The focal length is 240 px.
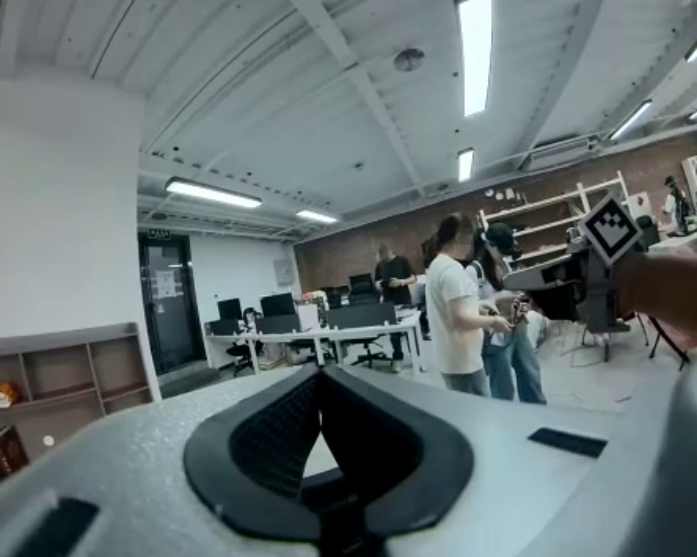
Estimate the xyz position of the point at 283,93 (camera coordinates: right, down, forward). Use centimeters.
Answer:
(-48.4, -146.4, 149.2)

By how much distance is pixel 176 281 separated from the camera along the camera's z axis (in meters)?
3.495

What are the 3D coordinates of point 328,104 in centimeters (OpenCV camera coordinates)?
(-13.8, -152.8, 175.3)

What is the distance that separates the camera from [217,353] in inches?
154.14

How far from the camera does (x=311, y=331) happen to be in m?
2.870

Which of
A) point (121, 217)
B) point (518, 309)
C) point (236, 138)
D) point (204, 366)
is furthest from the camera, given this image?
point (204, 366)

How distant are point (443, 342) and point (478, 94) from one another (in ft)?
5.858

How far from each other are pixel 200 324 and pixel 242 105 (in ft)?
11.978

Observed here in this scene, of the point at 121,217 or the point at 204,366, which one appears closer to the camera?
the point at 121,217

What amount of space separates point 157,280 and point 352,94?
12.763 feet

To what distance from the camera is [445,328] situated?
1.195 metres

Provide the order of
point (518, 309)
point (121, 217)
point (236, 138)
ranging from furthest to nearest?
point (236, 138) → point (518, 309) → point (121, 217)

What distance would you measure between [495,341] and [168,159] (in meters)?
3.183

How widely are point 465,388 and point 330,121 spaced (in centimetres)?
239.1

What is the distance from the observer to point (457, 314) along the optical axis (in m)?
1.120

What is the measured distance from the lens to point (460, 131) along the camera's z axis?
8.635 ft

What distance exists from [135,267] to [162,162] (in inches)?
58.84

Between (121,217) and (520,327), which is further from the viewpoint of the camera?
(520,327)

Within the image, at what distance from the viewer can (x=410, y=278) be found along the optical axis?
10.023 feet

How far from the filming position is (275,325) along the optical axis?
3.120m

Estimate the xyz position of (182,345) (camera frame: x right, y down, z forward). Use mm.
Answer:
(-2783, 1239, 3458)

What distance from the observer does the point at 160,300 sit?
3196 mm

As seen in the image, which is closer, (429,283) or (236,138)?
(429,283)
